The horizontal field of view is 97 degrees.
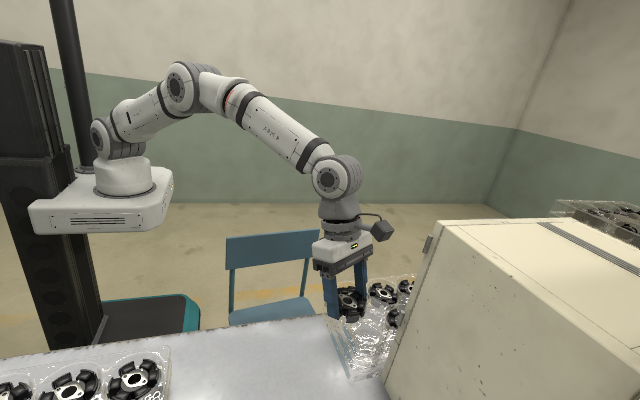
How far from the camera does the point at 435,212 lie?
11.251 feet

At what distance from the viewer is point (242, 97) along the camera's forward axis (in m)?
0.506

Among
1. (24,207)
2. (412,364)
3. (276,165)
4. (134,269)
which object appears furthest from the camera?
(276,165)

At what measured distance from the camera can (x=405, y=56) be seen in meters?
2.735

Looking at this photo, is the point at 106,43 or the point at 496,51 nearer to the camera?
the point at 106,43

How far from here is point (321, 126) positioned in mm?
2775

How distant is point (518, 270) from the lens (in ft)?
1.044

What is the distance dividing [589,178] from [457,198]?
4.237 ft

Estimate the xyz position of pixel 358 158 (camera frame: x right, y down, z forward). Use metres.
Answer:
(0.414, -0.446, 3.056)

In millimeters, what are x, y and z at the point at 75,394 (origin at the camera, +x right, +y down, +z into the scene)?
(-347, 276, 403)

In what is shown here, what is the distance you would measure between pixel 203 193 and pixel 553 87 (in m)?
3.925

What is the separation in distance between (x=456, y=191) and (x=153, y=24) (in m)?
3.614

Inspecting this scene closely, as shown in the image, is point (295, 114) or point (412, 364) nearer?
point (412, 364)

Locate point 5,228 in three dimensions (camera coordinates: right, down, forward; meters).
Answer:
(-2.177, 0.197, 1.968)

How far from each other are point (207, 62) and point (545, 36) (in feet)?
11.646

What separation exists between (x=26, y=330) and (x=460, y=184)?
4.056 metres

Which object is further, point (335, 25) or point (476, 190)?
point (476, 190)

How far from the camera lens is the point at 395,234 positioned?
2.763 m

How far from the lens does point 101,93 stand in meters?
2.135

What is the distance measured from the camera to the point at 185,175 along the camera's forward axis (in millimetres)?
2579

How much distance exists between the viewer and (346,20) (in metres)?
2.439

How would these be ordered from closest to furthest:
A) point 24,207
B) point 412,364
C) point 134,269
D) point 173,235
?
1. point 412,364
2. point 24,207
3. point 134,269
4. point 173,235

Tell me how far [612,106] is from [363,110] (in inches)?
92.27
